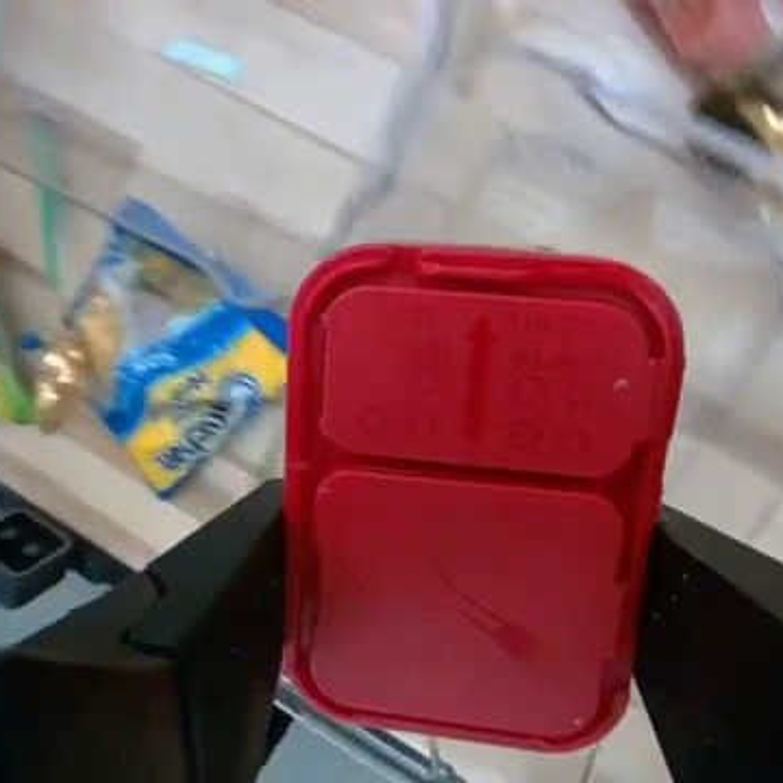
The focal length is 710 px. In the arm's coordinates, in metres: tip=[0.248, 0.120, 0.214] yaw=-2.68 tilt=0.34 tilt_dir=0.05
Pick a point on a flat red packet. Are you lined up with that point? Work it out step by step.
Flat red packet: at (477, 490)
Going straight down, the gripper lands at: (455, 514)
Gap right in the picture ≈ 0.007 m
Gap up in the picture ≈ 0.011 m
Picture right, in the arm's axes = (cos(yaw), sin(yaw)) = (cos(-2.68), sin(-2.68)) = (-0.895, -0.445)
Picture up, in the arm's axes = (-sin(yaw), cos(yaw)) = (0.445, -0.895)
Move = gap right * picture right + gap up * picture up = 0.007 * (-0.895, -0.445) + 0.011 * (0.445, -0.895) = (-0.001, -0.013) m
New position = tip + move = (0.248, 0.120) + (-0.001, -0.013) = (0.247, 0.107) m
Length of the move = sqrt((-0.001)^2 + (-0.013)^2) = 0.013 m
Lined up (within 0.02 m)? 0.013 < 0.02, so yes
